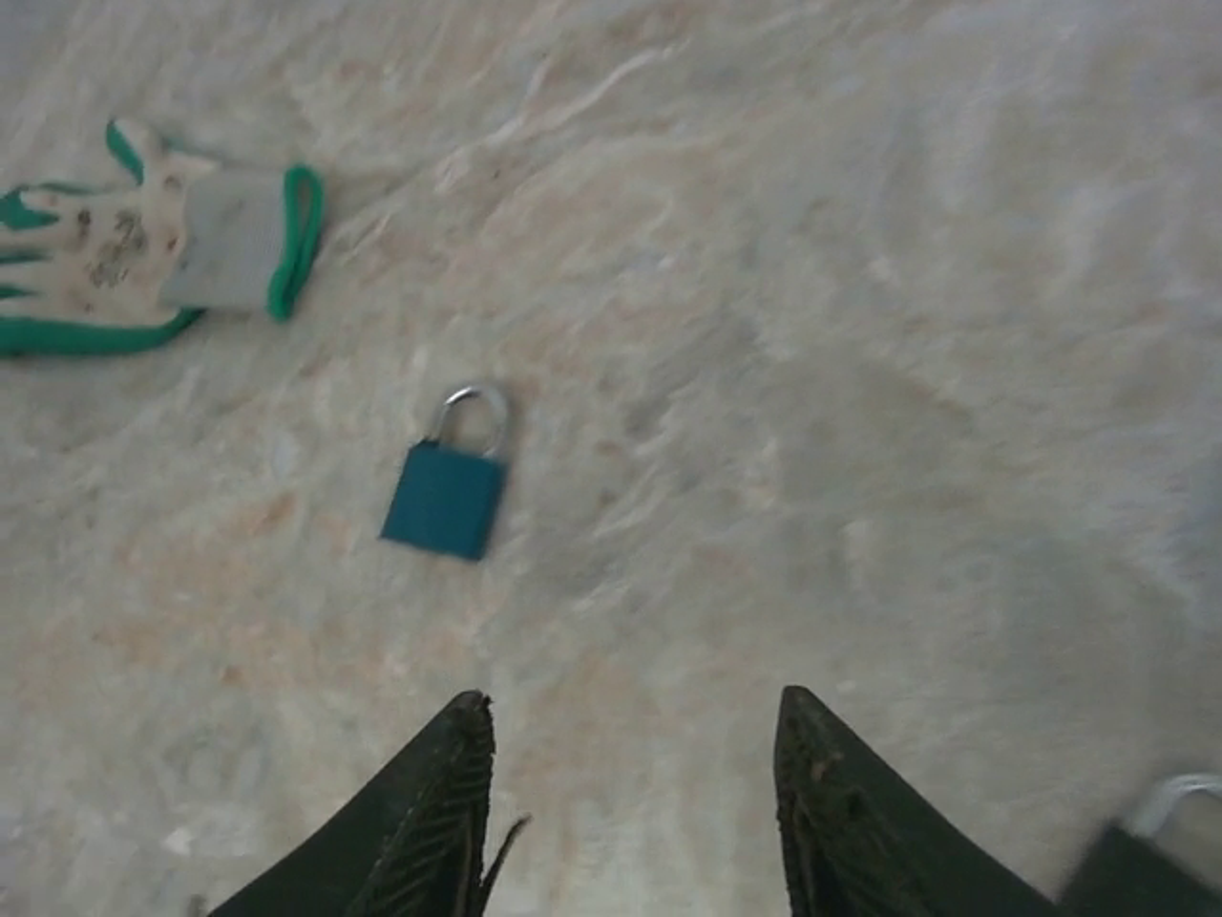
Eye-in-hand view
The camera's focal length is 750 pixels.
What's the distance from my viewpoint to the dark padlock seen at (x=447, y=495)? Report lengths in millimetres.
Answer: Looks like 251mm.
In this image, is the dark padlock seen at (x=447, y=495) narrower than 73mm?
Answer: Yes
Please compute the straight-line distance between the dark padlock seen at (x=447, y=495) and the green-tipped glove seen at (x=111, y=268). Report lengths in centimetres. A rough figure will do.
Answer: It's about 23cm.
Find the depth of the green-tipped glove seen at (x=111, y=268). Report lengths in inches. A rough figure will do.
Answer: It's 14in away.
